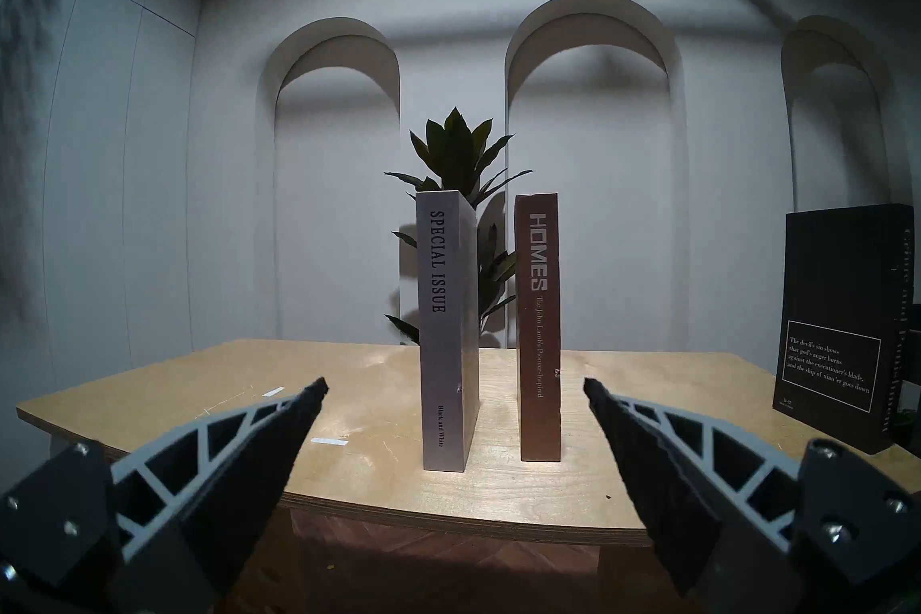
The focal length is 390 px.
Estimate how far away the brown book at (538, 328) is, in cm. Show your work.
Physical size ≈ 26.9 cm
Edge pixels: (535, 194), (541, 460)
Size in the image = √((541 − 535)² + (460 − 194)²) = 266 px
Depth = focal length × physical size ÷ size in the image = 390 × 26.9 ÷ 266 = 39.4 cm
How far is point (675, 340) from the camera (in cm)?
174.0
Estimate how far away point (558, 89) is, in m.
1.840
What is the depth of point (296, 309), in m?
2.116
